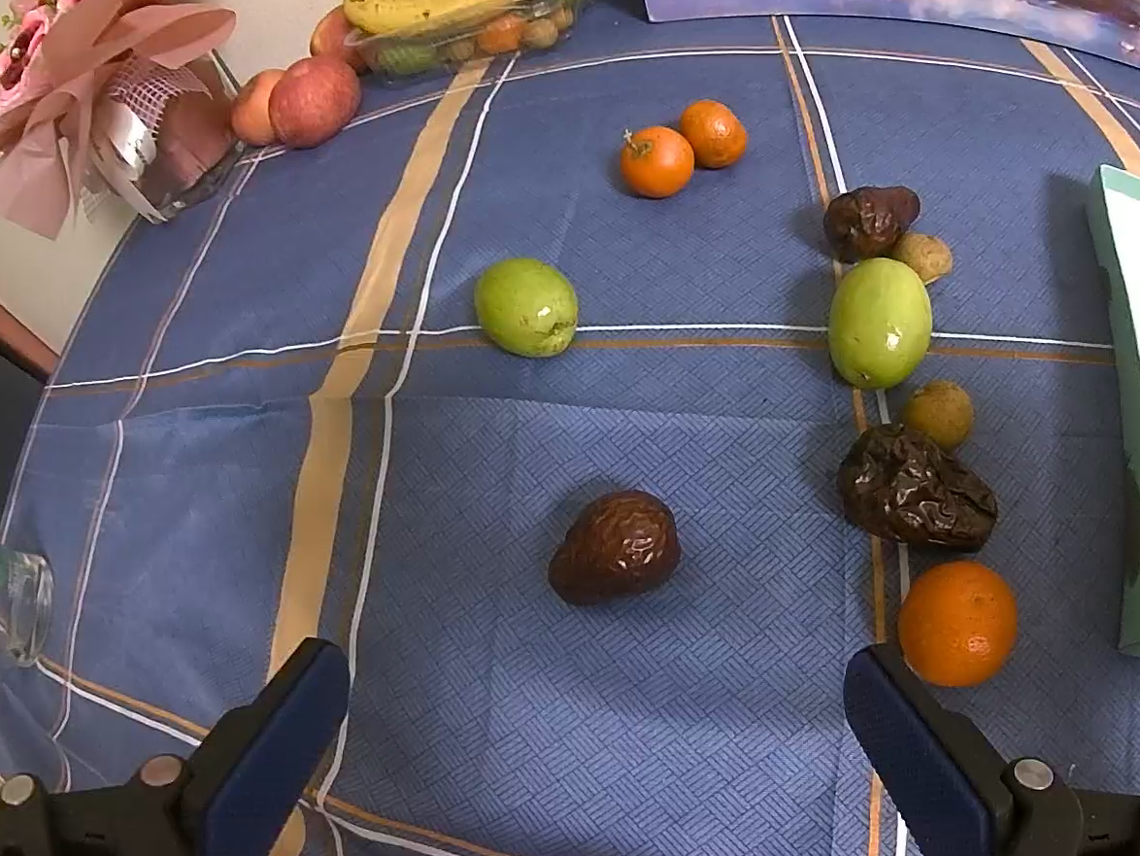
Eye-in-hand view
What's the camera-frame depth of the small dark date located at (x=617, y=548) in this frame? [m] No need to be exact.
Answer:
0.18
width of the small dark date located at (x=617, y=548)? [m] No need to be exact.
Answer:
0.04
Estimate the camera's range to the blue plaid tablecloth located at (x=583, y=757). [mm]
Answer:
177
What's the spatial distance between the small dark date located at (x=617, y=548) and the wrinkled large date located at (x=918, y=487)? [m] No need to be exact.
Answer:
0.09
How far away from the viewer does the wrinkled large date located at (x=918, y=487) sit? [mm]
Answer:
160
